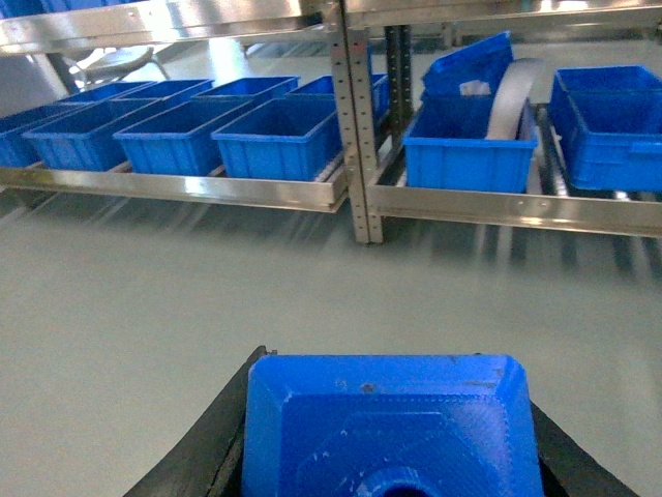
Prompt: How far apart, point to point, are pixel x=95, y=178 and pixel x=289, y=21? [m]
Response: It comes to 1.15 metres.

Prompt: Tell me how far it is between pixel x=391, y=124 and pixel x=356, y=227. [m]
Response: Just about 0.64 metres.

Prompt: What's the depth of pixel x=356, y=227 in this frame? [m]
Response: Close to 1.60 metres.

Prompt: How far away from the viewer does pixel x=331, y=58 sit? [m]
Response: Depth: 1.18 metres.

Prompt: Camera distance of pixel x=269, y=379? [m]
Response: Depth: 0.07 metres.

Prompt: Guess how far pixel x=95, y=178 is from the lens. [m]
Response: Its depth is about 1.72 metres.

Prompt: Check if pixel x=533, y=174 is closer to camera than pixel x=289, y=21.
Response: no

